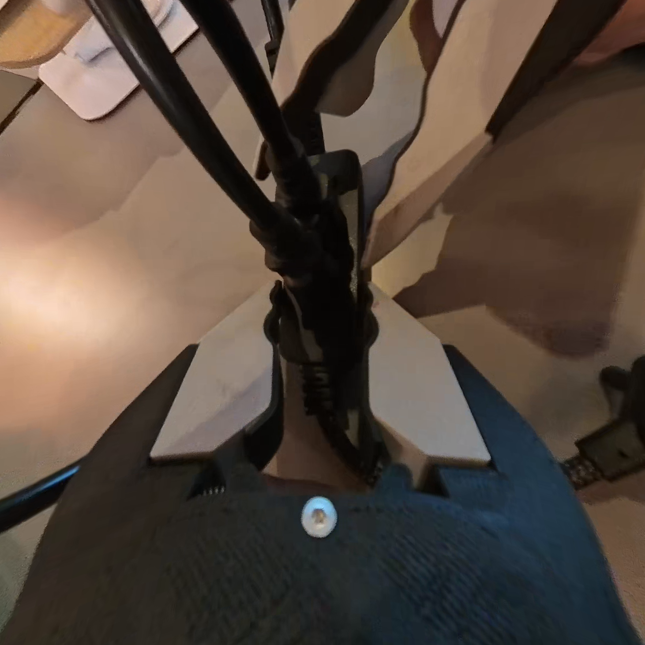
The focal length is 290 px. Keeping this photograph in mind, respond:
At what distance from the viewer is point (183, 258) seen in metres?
0.20

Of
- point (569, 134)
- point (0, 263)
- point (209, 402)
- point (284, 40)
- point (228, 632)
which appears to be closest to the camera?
point (228, 632)

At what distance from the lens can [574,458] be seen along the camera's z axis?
4.07 inches

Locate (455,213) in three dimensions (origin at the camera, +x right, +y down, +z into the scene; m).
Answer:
(0.074, -0.061, 0.161)

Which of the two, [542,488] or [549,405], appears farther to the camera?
[549,405]

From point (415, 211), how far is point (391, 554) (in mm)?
104

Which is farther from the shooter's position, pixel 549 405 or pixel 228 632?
pixel 549 405

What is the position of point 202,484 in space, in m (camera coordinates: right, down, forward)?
(-0.024, 0.032, 0.061)

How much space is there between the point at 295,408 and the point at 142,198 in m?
0.20

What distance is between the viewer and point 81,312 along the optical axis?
209 millimetres

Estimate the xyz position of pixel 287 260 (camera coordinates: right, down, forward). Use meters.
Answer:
(-0.012, -0.022, 0.104)

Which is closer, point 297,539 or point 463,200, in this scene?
point 297,539

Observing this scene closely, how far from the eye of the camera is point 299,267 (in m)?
0.11

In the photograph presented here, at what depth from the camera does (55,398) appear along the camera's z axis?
0.19 m

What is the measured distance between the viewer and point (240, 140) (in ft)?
0.71

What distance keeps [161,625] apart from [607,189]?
22.2 centimetres

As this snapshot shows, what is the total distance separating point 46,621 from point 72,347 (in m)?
0.21

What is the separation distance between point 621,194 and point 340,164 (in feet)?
0.46

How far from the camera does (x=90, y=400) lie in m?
0.19

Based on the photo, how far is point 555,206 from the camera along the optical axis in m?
0.15

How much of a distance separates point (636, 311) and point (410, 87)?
0.18m

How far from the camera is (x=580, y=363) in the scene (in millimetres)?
129

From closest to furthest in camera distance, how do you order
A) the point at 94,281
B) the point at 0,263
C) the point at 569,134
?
the point at 569,134, the point at 94,281, the point at 0,263
